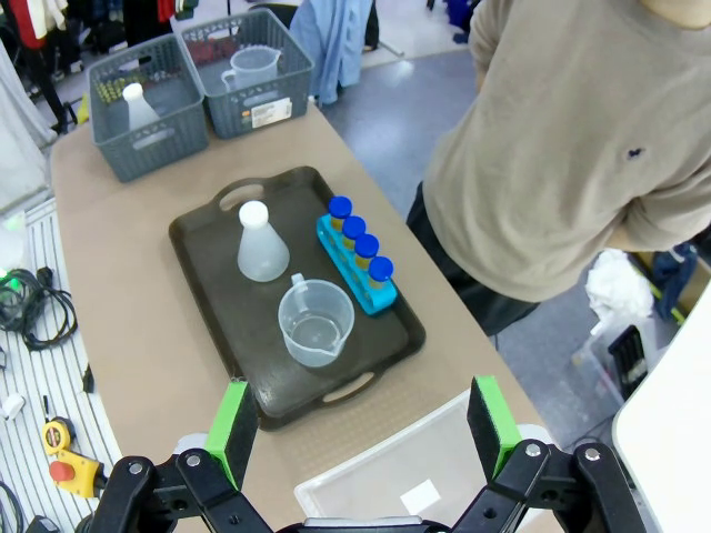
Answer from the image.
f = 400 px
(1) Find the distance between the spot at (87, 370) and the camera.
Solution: Maybe 64.0 cm.
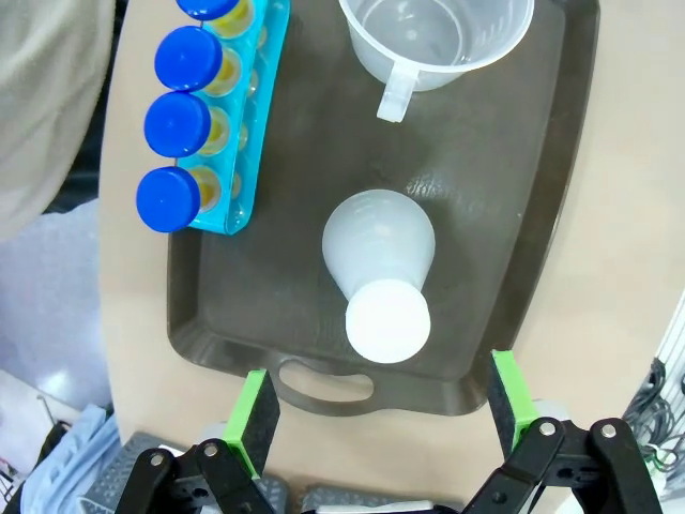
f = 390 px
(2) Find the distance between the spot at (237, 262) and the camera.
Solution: Maybe 31.2 cm.
